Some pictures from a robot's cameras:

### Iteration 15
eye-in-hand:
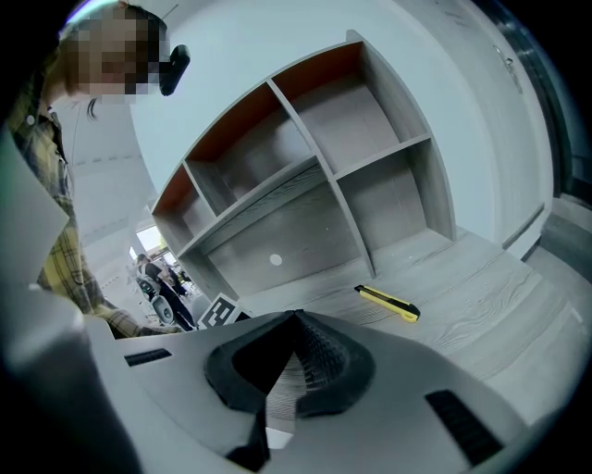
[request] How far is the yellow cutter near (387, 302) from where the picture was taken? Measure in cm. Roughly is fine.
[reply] 24 centimetres
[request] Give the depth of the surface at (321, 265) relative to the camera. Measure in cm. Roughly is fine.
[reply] 51 centimetres

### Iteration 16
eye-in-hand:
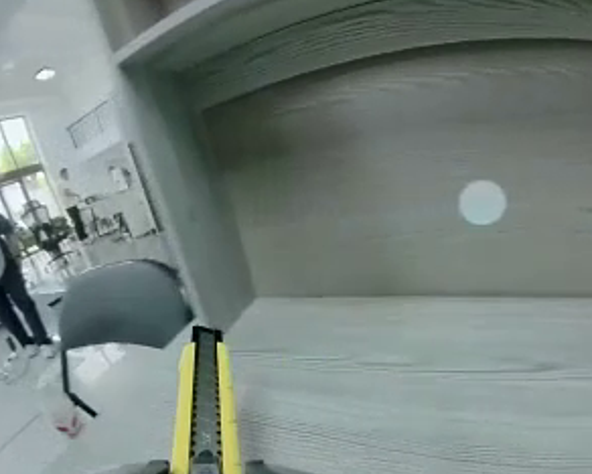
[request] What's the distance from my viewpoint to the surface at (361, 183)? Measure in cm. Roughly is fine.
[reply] 37 centimetres
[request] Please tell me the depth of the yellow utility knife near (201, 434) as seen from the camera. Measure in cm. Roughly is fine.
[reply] 10 centimetres
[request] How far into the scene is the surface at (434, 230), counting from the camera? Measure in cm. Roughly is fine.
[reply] 37 centimetres

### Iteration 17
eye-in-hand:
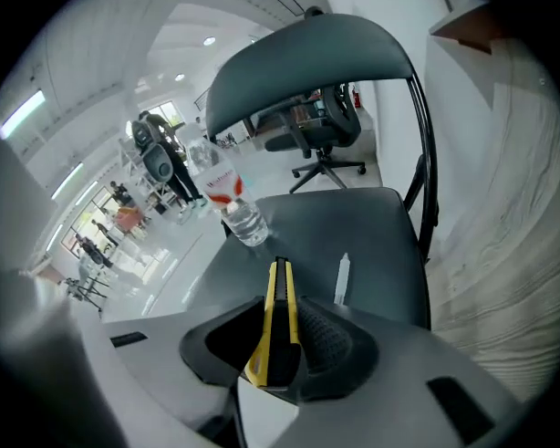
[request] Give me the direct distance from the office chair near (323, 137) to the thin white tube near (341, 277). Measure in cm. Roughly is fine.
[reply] 76 centimetres
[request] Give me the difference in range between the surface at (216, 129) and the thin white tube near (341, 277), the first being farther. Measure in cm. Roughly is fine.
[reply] 11 centimetres
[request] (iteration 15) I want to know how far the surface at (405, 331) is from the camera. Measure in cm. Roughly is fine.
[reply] 18 centimetres
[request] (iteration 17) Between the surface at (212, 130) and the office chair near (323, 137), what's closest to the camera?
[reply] The surface at (212, 130)
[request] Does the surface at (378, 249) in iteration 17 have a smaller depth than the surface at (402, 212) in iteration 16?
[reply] Yes
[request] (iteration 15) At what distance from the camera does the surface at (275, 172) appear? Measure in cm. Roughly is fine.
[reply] 41 centimetres
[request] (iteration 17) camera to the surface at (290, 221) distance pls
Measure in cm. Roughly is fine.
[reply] 29 centimetres
